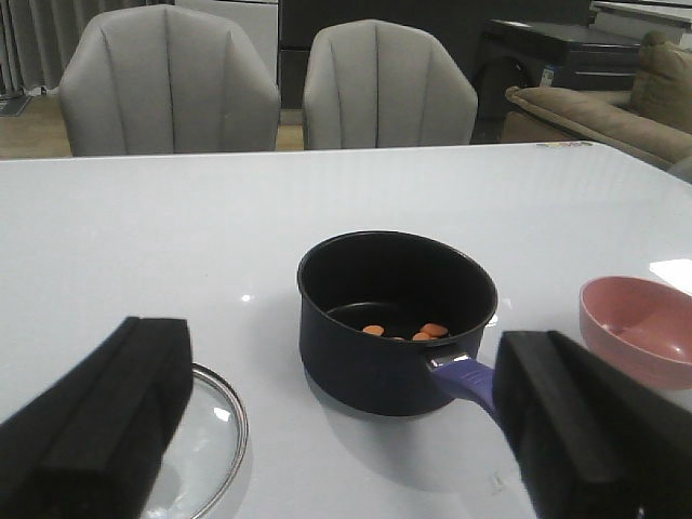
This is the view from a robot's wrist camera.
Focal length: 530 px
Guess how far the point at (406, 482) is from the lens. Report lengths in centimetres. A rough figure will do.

38 centimetres

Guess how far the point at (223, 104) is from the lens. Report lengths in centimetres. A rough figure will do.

130 centimetres

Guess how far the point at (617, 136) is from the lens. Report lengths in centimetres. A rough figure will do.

155 centimetres

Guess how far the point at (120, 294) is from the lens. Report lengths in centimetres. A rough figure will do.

55 centimetres

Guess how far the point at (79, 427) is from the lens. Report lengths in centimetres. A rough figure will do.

7 centimetres

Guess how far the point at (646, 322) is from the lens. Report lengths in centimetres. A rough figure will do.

54 centimetres

